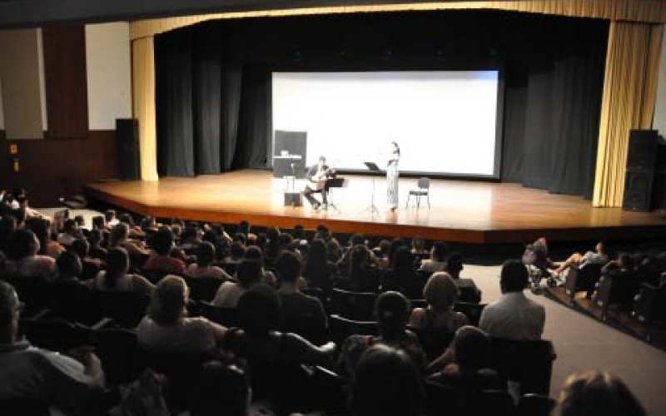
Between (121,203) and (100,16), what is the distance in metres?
6.70

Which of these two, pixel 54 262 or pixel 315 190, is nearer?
pixel 54 262

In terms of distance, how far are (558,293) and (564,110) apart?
7159 mm

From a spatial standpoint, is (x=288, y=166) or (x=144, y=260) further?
(x=288, y=166)

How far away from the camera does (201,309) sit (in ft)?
14.2

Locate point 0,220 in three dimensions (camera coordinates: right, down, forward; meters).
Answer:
(-3.39, 0.13, 6.29)

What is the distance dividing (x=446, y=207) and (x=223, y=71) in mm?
8347

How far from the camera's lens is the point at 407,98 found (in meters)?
15.4

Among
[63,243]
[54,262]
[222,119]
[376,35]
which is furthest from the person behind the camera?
[222,119]

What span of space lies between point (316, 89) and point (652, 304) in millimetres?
12070

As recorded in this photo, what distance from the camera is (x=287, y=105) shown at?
667 inches

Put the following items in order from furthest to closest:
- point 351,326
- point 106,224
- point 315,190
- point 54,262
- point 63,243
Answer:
point 315,190, point 106,224, point 63,243, point 54,262, point 351,326

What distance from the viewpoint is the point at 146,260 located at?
5574 millimetres

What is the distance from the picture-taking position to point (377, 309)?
125 inches

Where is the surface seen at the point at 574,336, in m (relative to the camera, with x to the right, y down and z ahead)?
(2.31, 1.23, 5.89)

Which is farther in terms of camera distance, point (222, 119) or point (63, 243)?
point (222, 119)

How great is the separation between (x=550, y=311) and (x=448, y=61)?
9294 millimetres

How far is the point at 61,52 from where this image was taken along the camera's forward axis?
13852mm

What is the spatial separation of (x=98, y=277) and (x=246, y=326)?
74.6 inches

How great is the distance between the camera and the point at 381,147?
1555cm

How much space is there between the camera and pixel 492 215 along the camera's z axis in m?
10.4

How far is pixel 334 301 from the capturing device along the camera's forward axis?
483 cm

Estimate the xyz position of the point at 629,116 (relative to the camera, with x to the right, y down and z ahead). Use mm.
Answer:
(5540, -1702, 11516)
